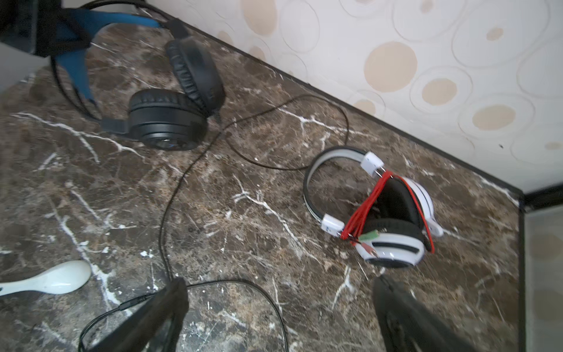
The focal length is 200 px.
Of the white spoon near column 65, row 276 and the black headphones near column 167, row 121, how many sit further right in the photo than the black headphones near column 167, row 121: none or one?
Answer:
none
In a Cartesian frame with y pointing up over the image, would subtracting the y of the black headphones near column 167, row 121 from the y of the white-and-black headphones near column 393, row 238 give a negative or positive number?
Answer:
negative
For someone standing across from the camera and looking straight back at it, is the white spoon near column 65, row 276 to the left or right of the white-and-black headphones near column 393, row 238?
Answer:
right
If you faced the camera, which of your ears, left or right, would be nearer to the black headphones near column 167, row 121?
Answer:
right
